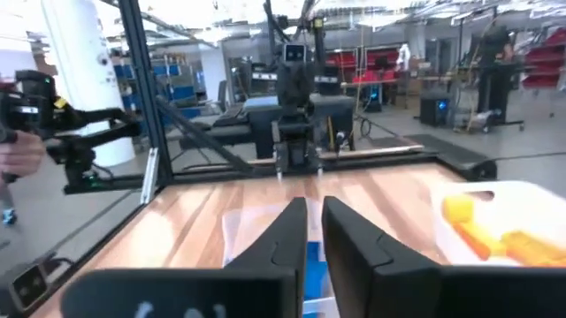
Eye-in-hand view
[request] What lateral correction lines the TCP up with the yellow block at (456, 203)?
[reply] 0.230 m to the right
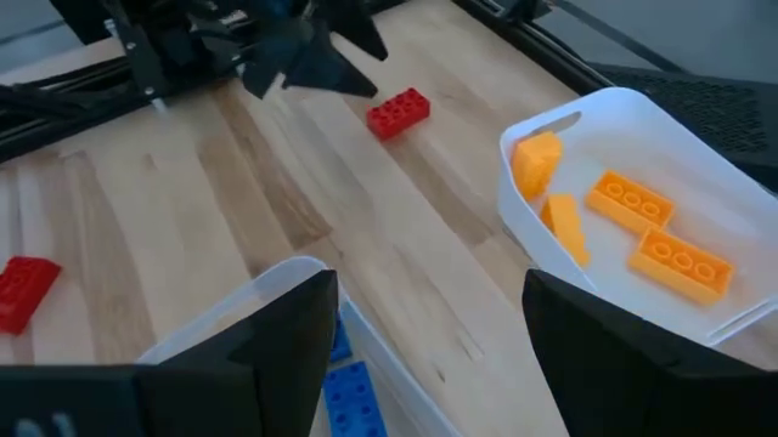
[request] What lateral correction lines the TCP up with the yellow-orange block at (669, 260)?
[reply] 0.203 m to the right
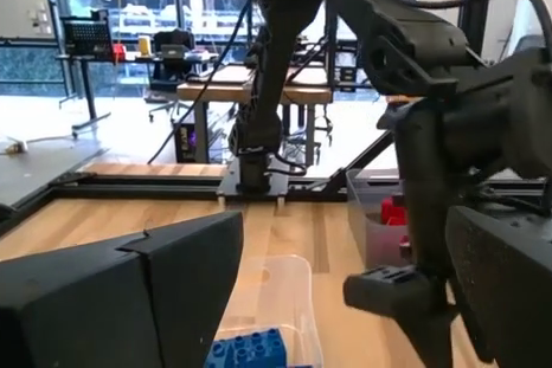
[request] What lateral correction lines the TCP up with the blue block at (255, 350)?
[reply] 0.060 m to the left
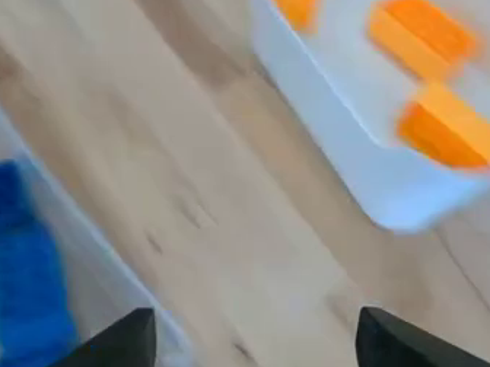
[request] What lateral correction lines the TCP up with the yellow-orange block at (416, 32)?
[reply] 0.114 m to the right
